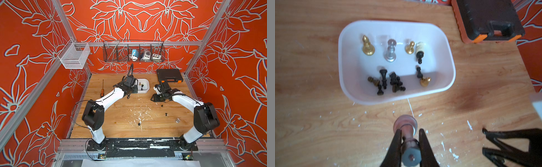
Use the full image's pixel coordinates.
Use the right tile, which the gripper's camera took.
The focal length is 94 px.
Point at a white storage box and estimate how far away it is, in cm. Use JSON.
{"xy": [349, 65], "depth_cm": 20.3}
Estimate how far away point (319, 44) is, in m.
0.23
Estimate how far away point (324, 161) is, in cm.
18.3
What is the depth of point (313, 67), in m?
0.21
